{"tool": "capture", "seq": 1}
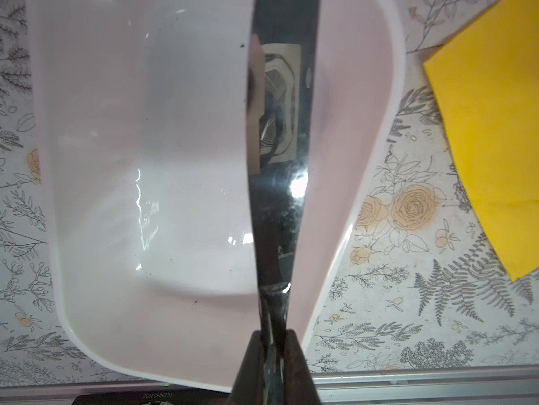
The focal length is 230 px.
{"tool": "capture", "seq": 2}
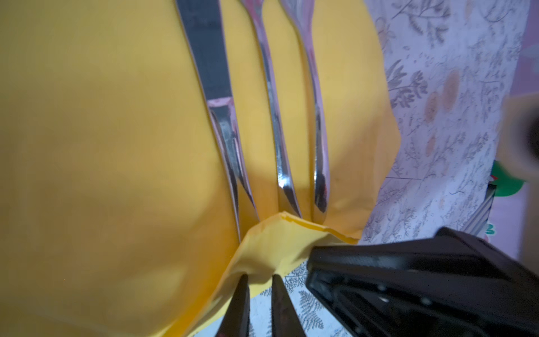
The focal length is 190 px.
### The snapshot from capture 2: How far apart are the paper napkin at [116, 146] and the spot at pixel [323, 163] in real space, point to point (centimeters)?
10.0 cm

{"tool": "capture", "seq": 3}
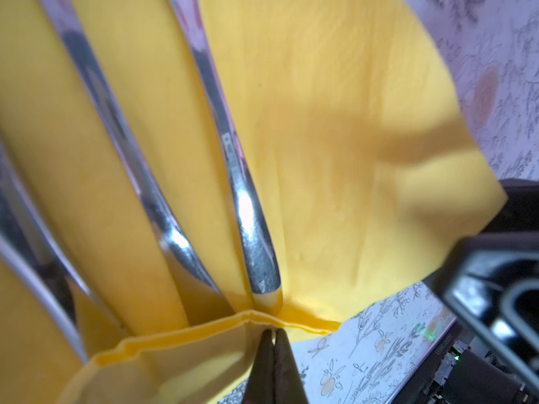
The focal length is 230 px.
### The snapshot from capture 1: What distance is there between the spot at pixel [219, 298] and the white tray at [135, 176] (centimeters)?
12.4 cm

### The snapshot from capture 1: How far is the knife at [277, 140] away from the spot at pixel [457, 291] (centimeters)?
25.9 cm

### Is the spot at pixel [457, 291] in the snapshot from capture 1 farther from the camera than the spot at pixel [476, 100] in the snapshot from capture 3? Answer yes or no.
yes

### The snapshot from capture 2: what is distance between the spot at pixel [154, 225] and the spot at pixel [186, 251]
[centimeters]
1.8 cm

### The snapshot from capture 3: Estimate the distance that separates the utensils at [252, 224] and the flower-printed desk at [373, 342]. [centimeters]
15.8 cm

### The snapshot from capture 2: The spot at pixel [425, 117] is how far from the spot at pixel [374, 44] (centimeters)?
10.5 cm

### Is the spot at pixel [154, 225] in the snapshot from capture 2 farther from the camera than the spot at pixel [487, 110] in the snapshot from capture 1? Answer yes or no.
no

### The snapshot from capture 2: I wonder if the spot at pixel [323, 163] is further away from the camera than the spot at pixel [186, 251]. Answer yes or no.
yes

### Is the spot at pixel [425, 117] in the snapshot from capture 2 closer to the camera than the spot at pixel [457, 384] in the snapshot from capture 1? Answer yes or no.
yes

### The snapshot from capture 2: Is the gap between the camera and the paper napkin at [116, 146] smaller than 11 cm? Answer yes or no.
yes

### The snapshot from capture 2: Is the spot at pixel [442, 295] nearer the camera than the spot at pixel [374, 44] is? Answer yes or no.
yes

